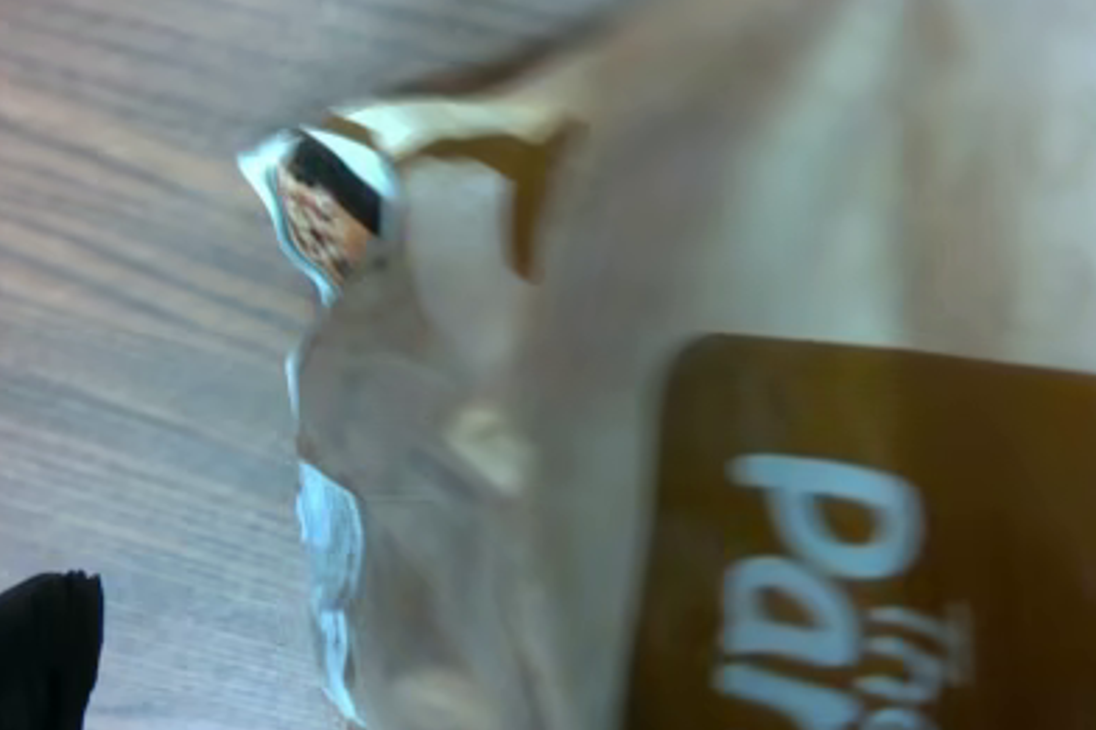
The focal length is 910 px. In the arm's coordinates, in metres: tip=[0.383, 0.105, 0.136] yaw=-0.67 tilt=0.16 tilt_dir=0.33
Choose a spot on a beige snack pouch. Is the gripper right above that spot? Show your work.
Beige snack pouch: pixel (865, 384)
Spot straight below the gripper: (490, 272)
Error right in the picture ≈ 0.101 m
Error up in the picture ≈ -0.032 m
Picture right, in the arm's axes = (cos(yaw), sin(yaw)) = (cos(-0.67), sin(-0.67)) = (0.784, -0.621)
Picture up, in the arm's axes = (-sin(yaw), cos(yaw)) = (0.621, 0.784)
Move = error right * picture right + error up * picture up = 0.101 * (0.784, -0.621) + (-0.032) * (0.621, 0.784) = (0.059, -0.088) m
New position = tip + move = (0.383, 0.105) + (0.059, -0.088) = (0.442, 0.017) m
Length of the move = sqrt(0.059^2 + (-0.088)^2) = 0.106 m
Lined up (within 0.02 m)? 0.106 >= 0.02, so no
